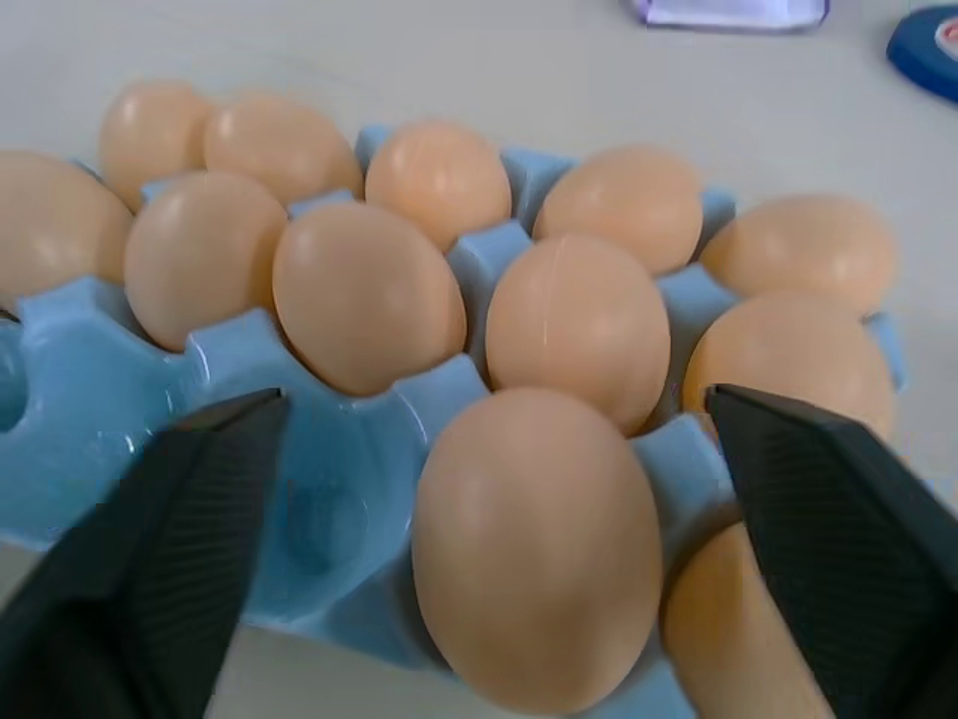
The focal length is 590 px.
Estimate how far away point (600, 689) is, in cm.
8.8
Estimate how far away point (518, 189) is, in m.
0.178
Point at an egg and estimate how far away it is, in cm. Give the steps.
Location: (536, 545)
Edge pixels: (412, 551), (660, 551)
Apparent span = 660 - 412 = 248 px
Actual span: about 4.0 cm
Depth = focal length * actual span / apparent span = 590 * 4.0 / 248 = 9.5 cm
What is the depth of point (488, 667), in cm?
8.8
